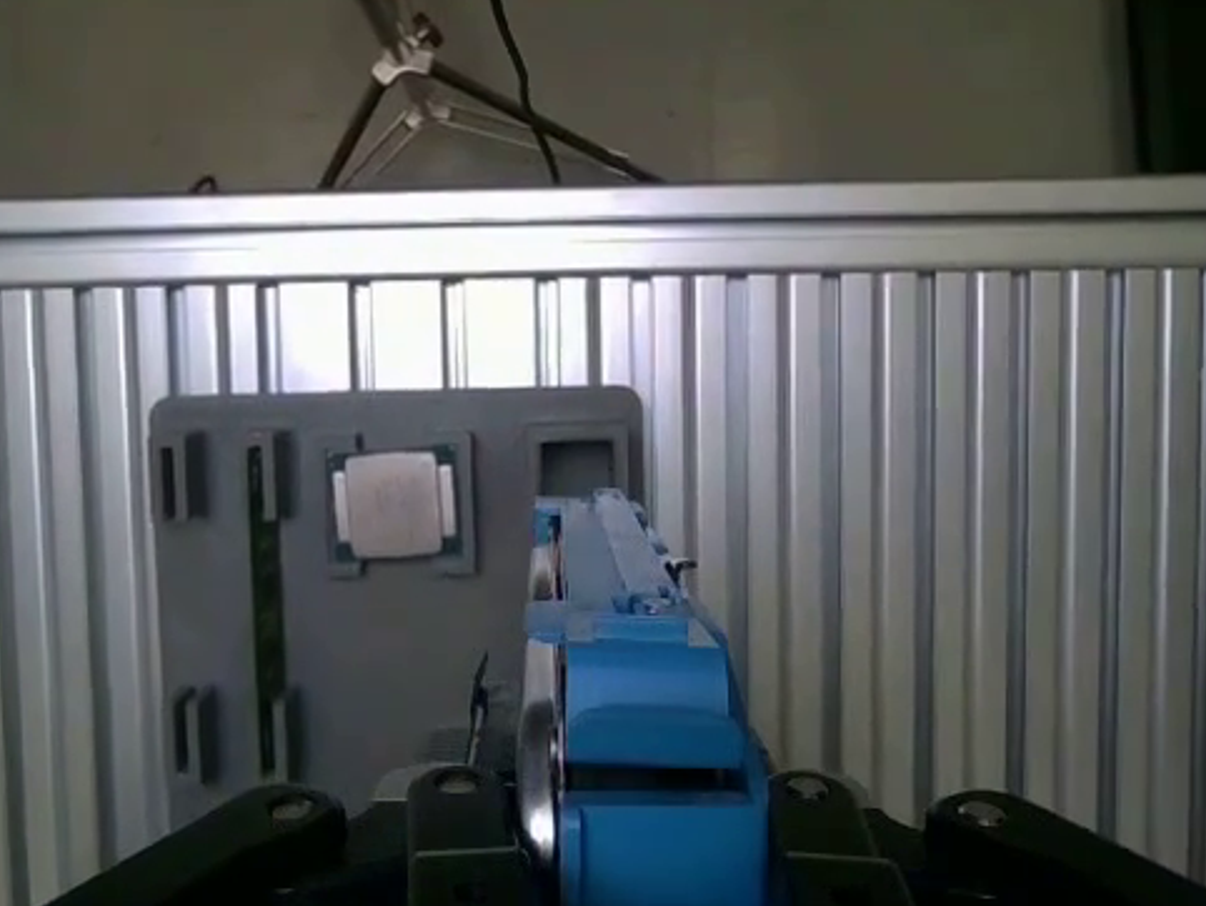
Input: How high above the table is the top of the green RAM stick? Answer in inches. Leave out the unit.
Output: 1.4
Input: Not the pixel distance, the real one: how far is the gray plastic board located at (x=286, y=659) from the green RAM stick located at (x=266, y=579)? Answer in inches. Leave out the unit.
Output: 1.5
